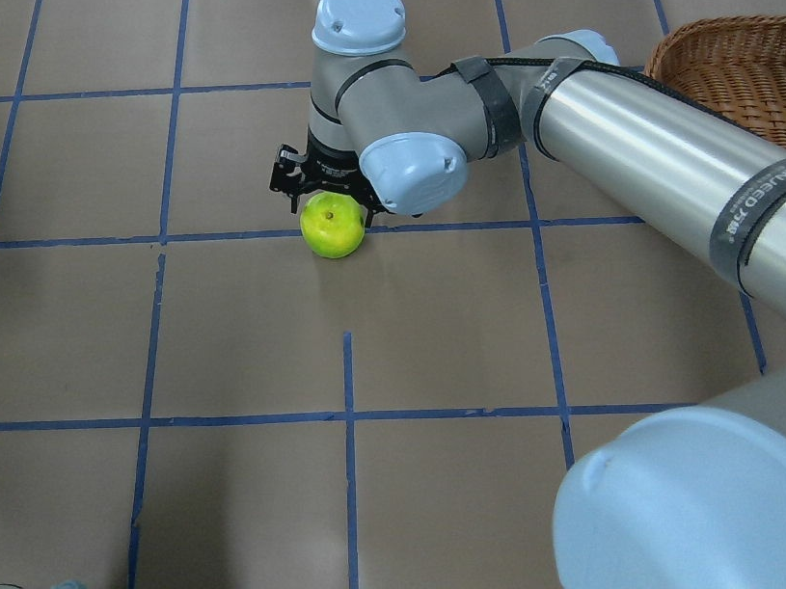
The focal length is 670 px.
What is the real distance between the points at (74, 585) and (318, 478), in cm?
28.8
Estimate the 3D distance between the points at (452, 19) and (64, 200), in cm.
62.6
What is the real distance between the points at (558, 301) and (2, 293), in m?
0.71
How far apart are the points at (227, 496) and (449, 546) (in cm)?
24.9
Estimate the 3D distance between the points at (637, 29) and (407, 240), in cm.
48.6
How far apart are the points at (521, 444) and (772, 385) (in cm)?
56.2
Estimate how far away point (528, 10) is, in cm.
102.1
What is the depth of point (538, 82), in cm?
51.5
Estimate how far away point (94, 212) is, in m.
0.92
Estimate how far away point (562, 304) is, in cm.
82.9
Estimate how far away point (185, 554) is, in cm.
73.7
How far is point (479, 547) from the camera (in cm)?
71.9
